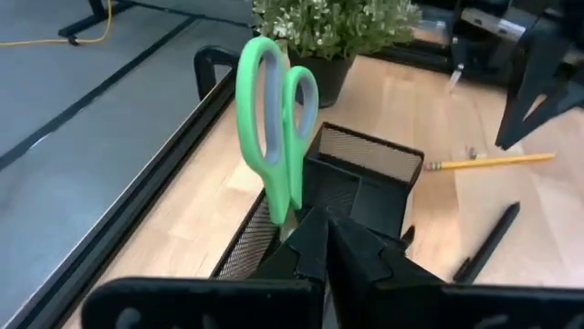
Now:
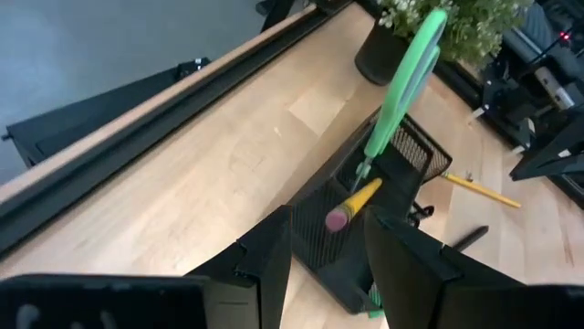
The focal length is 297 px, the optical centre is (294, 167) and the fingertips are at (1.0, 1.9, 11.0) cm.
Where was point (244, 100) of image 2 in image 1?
[174, 201]
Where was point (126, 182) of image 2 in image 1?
out of view
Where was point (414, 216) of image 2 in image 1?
[403, 241]
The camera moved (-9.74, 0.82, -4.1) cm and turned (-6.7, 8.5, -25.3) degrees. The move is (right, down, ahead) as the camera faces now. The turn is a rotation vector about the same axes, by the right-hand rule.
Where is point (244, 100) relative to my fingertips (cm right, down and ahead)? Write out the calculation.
Same point in image 1: (174, 201)
Lens distortion: small
Without the rotation = (174, 201) rotated by (6.7, -8.5, 25.3) degrees = (124, 99)
Disparity in x = 124 - 244 = -120 px
Pixels from centre = 124 - 294 = -170 px
Depth = (focal length · move right - pixels from centre · move ahead) / disparity = (297 · (-9.74) - (-170) · (-4.1)) / (-120) = (-2892.78 - 697) / (-120) = -3589.78 / (-120) = 29.9 cm
Right of the camera = (x - centre x) · depth / focal length = (244 - 294) · 29.9 / 297 = -5.0 cm
Down from the camera = (y - centre y) · depth / focal length = (100 - 167) · 29.9 / 297 = -6.7 cm
Offset = (right, down, depth) - fingertips = (-5.0, -6.7, 29.9) - (1.0, 1.9, 11.0) = (-6.0, -8.6, 18.9) cm
Would the fingertips close on that exact spot? no
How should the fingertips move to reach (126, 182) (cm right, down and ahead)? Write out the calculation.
Same point in image 1: out of view, so can't triangulate
Depth ≈ 21.0 cm
Right of the camera ≈ -12.1 cm
Down from the camera ≈ 1.0 cm
Offset = (right, down, depth) - fingertips = (-12.1, 1.0, 21.0) - (1.0, 1.9, 11.0) = (-13.1, -0.9, 10.0) cm
Would the fingertips close on that exact spot? no
